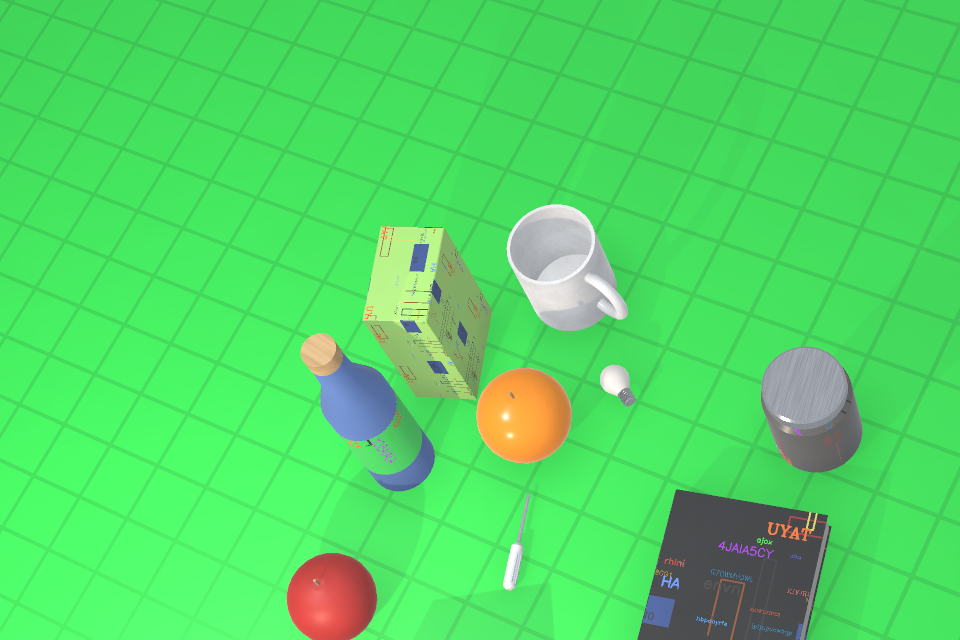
Give the depth of the bulb at (617, 383) relative to the camera. Give it in m. -> 1.83 m
depth from camera for the jar at (811, 409)
Give it in m. -> 1.69 m
What's the depth of the screwdriver at (515, 555) in this frame, in m? -> 1.80 m
Checking: how far is the surface at (462, 299) from my camera right now, in m? -> 1.84 m
need distance the bulb at (617, 383) to the jar at (811, 409)
Give it in m. -> 0.21 m
Kindly provide the distance between the bottle at (369, 416) and the screwdriver at (515, 555). Give it in m. -> 0.18 m
What depth does the camera see the bottle at (369, 416) at, in m? -> 1.74 m
